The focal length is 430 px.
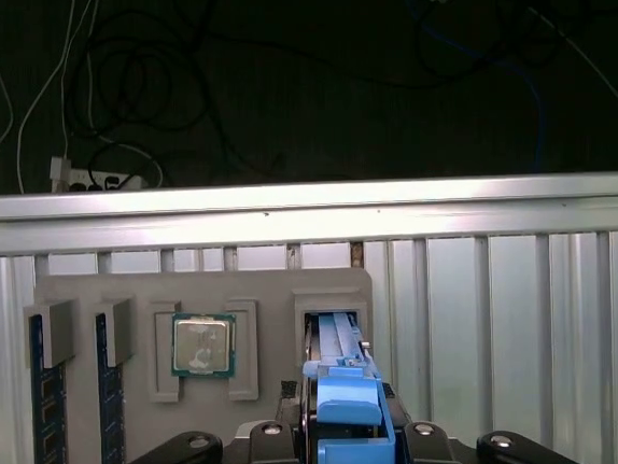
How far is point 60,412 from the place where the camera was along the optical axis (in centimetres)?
25.7

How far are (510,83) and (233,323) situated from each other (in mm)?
1112

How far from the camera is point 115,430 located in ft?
0.823

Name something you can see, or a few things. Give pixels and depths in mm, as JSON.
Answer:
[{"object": "disk", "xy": [336, 348], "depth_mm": 171}, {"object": "grey parts holder", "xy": [262, 290], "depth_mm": 261}, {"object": "processor chip", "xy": [201, 346], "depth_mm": 250}]

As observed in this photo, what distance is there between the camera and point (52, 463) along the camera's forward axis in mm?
247

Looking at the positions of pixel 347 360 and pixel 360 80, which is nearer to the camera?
pixel 347 360

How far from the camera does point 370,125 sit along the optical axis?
1098 mm

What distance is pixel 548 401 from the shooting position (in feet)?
0.888

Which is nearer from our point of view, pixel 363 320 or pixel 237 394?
pixel 363 320

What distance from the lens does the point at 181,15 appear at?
1.089 m

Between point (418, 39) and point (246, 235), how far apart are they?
3.326 ft

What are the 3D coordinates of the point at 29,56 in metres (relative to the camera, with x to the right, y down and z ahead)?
(-0.722, -0.454, 1.105)

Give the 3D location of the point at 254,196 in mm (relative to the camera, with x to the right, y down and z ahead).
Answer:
(-34, -22, 268)

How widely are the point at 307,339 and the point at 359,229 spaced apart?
89 millimetres

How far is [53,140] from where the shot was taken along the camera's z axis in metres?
1.109

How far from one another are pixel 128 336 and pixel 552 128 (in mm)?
1181

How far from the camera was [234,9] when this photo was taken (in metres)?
1.085

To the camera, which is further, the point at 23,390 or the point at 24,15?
the point at 24,15
